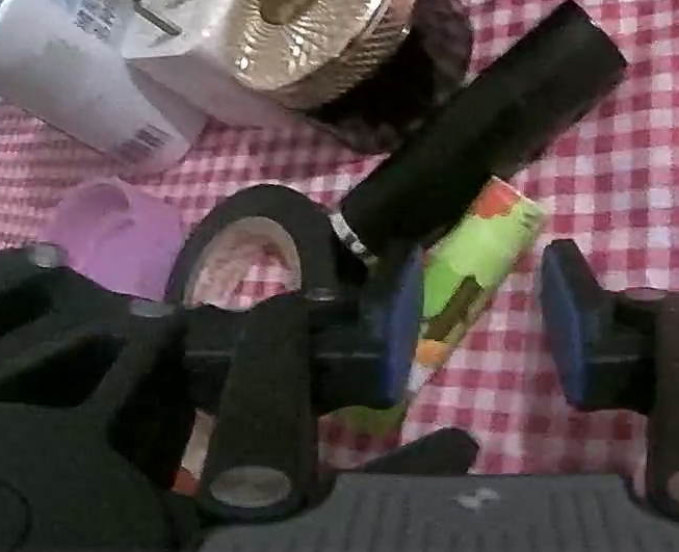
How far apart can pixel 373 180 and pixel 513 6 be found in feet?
0.22

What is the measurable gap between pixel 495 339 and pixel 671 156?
6.0 centimetres

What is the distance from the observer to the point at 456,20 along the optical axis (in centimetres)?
20.6

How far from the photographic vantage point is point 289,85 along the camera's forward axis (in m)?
0.19

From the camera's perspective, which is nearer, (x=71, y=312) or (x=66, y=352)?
(x=66, y=352)

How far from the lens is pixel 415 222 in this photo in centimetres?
18.8

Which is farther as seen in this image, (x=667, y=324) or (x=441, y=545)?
(x=667, y=324)

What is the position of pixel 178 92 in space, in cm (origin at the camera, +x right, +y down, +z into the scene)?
(-5.5, -5.9, 25.1)

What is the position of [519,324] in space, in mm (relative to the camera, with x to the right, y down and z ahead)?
(42, 12, 182)

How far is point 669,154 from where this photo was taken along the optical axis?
6.57 inches

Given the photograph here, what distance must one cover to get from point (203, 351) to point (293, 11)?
12.4 cm

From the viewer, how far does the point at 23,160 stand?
377 mm

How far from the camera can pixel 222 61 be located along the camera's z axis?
0.22m

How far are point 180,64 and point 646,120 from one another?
13.8 centimetres

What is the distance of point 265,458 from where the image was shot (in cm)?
6.9

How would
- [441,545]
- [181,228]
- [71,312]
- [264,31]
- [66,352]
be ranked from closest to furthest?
[441,545]
[66,352]
[71,312]
[264,31]
[181,228]

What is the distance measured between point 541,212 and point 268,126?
0.364 ft

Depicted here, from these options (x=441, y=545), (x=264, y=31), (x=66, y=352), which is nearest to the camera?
(x=441, y=545)

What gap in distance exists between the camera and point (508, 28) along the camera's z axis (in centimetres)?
20.5

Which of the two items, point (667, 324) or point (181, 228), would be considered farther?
point (181, 228)

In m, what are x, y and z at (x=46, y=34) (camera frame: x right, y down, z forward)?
(-0.095, -0.070, 0.224)

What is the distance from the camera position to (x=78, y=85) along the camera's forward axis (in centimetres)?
24.1

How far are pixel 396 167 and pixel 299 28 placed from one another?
0.145 feet
